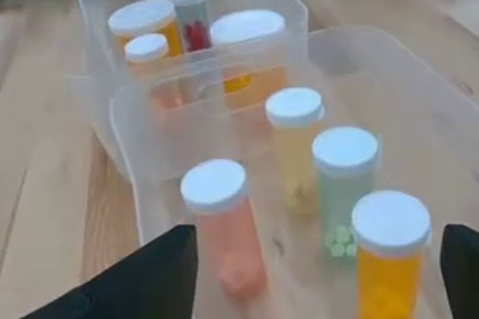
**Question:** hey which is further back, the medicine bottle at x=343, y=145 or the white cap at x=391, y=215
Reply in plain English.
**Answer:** From the camera's viewpoint, the farther of the medicine bottle at x=343, y=145 and the white cap at x=391, y=215 is the medicine bottle.

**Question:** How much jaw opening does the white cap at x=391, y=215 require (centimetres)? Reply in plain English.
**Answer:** The true width of the white cap at x=391, y=215 is 2.7 cm.

